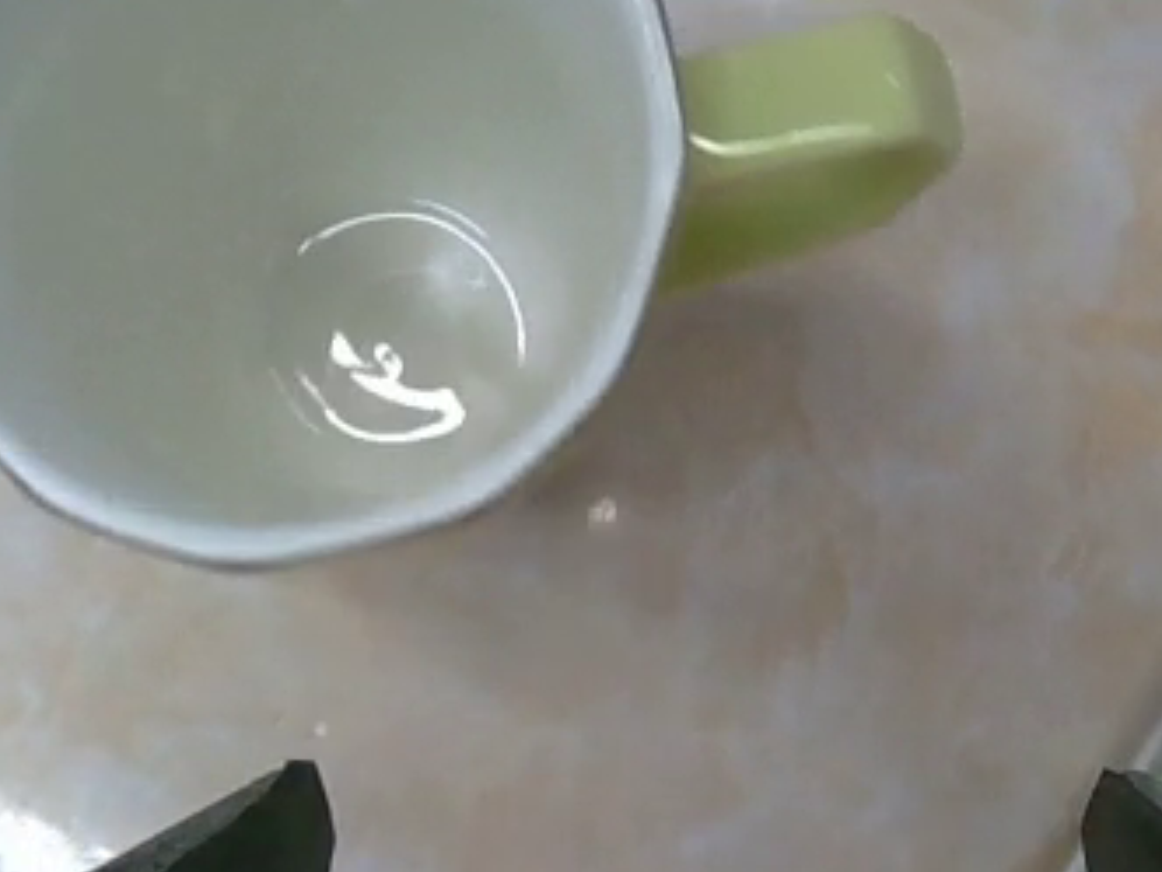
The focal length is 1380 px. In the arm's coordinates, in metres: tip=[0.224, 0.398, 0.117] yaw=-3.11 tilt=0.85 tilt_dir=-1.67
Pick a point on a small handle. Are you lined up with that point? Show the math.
Small handle: at (824, 127)
Where the gripper would land, going straight down: (629, 723)
Gap right in the image ≈ 0.012 m
Gap up in the image ≈ 0.075 m
Image right, in the arm's axes = (cos(yaw), sin(yaw)) = (cos(-3.11), sin(-3.11)) = (-1.000, -0.032)
Image up, in the arm's axes = (-sin(yaw), cos(yaw)) = (0.032, -1.000)
Move = gap right × image right + gap up × image up = 0.012 × (-1.000, -0.032) + 0.075 × (0.032, -1.000) = (-0.010, -0.075) m
Goal = tip + move = (0.224, 0.398) + (-0.010, -0.075) = (0.214, 0.323) m
Length of the move = √((-0.010)² + (-0.075)²) = 0.076 m
Lined up (within 0.02 m)? 0.076 ≥ 0.02, so no
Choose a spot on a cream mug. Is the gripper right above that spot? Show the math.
Cream mug: at (131, 68)
Where the gripper would land, going straight down: (629, 723)
Gap right in the image ≈ -0.061 m
Gap up in the image ≈ 0.081 m
Image right, in the arm's axes = (cos(yaw), sin(yaw)) = (cos(-3.11), sin(-3.11)) = (-1.000, -0.032)
Image up, in the arm's axes = (-sin(yaw), cos(yaw)) = (0.032, -1.000)
Move = gap right × image right + gap up × image up = -0.061 × (-1.000, -0.032) + 0.081 × (0.032, -1.000) = (0.064, -0.079) m
Goal = tip + move = (0.224, 0.398) + (0.064, -0.079) = (0.288, 0.319) m
Length of the move = √(0.064² + (-0.079)²) = 0.102 m
Lined up (within 0.02 m)? 0.102 ≥ 0.02, so no
